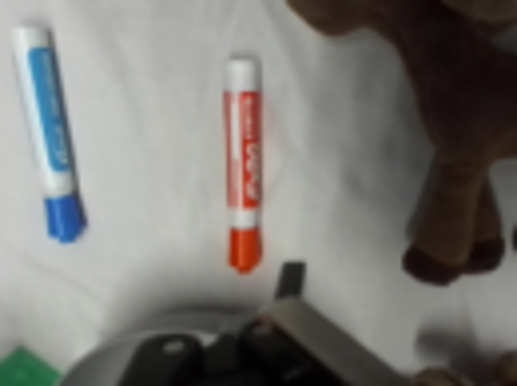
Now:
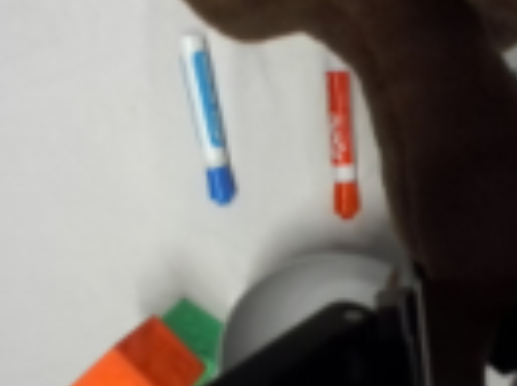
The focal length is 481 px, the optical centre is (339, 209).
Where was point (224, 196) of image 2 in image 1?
[67, 232]
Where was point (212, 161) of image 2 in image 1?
[52, 187]
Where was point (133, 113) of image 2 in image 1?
out of view
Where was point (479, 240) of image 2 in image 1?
moved
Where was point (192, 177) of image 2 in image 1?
[30, 204]
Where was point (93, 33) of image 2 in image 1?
out of view
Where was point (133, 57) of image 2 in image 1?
out of view
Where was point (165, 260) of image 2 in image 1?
out of view
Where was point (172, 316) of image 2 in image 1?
out of view
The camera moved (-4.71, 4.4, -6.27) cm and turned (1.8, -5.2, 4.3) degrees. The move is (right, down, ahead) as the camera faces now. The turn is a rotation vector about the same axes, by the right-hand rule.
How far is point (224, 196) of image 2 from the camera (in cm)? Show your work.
In image 1: (67, 232)
Lens distortion: small
Corrected for the turn = (67, 232) rotated by (-1.8, 5.2, -4.3) degrees = (124, 264)
Shift in x = 124 - 224 = -100 px
Pixels from centre = 124 - 339 = -215 px
Depth = (focal length · move right - pixels from centre · move ahead) / shift = (481 · (-4.71) - (-215) · (-6.27)) / (-100) = (-2265.51 - 1348.05) / (-100) = -3613.56 / (-100) = 36.1 cm
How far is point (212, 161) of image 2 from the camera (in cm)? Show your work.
In image 1: (52, 187)
Lens distortion: small
Corrected for the turn = (52, 187) rotated by (-1.8, 5.2, -4.3) degrees = (108, 222)
Shift in x = 108 - 212 = -104 px
Pixels from centre = 108 - 339 = -231 px
Depth = (focal length · move right - pixels from centre · move ahead) / shift = (481 · (-4.71) - (-231) · (-6.27)) / (-104) = (-2265.51 - 1448.37) / (-104) = -3713.88 / (-104) = 35.7 cm
